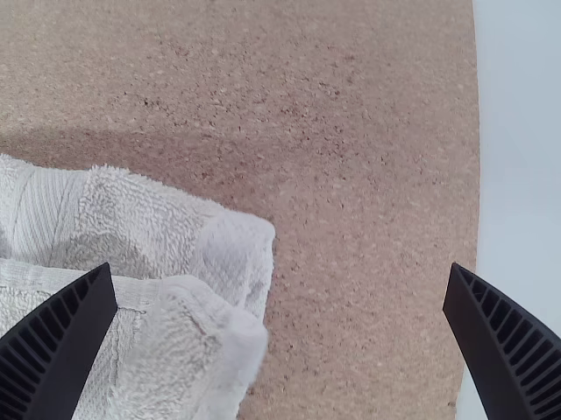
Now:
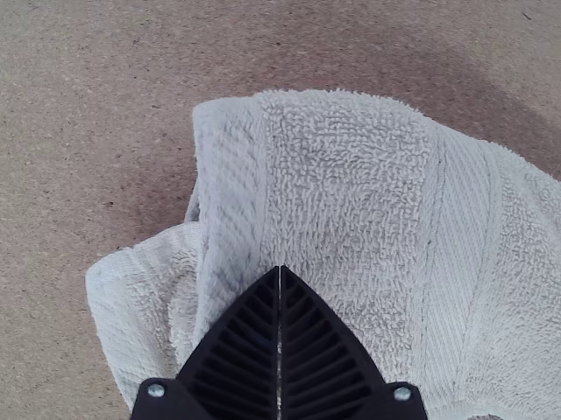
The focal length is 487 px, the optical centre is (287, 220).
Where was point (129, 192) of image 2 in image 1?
out of view
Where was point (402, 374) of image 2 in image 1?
out of view
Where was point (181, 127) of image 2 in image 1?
out of view
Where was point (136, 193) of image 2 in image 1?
out of view
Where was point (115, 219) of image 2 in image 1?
out of view
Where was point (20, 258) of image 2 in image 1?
out of view
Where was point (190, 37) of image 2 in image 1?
out of view
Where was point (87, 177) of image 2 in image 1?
out of view
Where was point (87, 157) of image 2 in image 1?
out of view
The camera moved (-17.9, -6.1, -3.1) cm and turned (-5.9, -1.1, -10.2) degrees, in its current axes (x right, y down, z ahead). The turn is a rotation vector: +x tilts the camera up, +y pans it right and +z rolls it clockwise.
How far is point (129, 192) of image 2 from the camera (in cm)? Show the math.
Match in image 1: out of view, so can't triangulate
Depth by eye ~ 16.0 cm
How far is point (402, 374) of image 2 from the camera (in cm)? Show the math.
Match in image 1: out of view, so can't triangulate
Depth by eye ~ 15.8 cm
